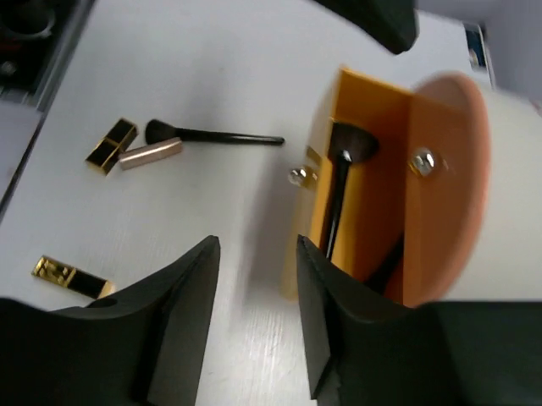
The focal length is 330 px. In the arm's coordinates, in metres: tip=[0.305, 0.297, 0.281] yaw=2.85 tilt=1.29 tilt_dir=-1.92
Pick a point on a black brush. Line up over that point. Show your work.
Black brush: at (158, 131)
Spot straight below the gripper: (217, 306)
Error right in the picture ≈ -0.094 m
Error up in the picture ≈ 0.219 m
Picture right, in the arm's axes = (cos(yaw), sin(yaw)) = (cos(2.85), sin(2.85)) = (-0.958, 0.287)
Picture up, in the arm's axes = (-sin(yaw), cos(yaw)) = (-0.287, -0.958)
Move = error right · picture right + error up · picture up = -0.094 · (-0.958, 0.287) + 0.219 · (-0.287, -0.958) = (0.027, -0.237) m
Target = tip + move = (0.305, 0.297) + (0.027, -0.237) = (0.332, 0.060) m
Length of the move = √(0.027² + (-0.237)²) = 0.239 m
Already lined up (within 0.02 m)? 0.239 ≥ 0.02, so no
